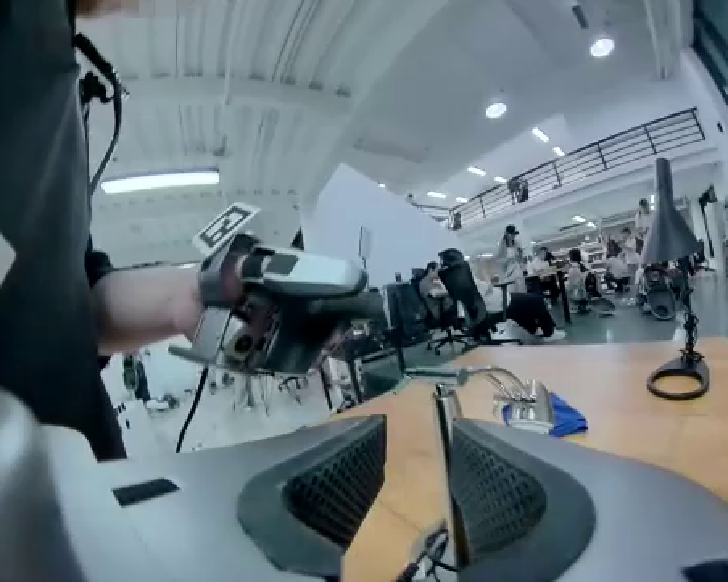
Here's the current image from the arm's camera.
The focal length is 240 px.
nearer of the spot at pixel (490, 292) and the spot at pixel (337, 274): the spot at pixel (337, 274)
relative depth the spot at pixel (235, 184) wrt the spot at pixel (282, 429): 0.52 m
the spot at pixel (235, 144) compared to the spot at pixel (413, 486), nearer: the spot at pixel (413, 486)
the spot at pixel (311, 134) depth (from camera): 2.32 m
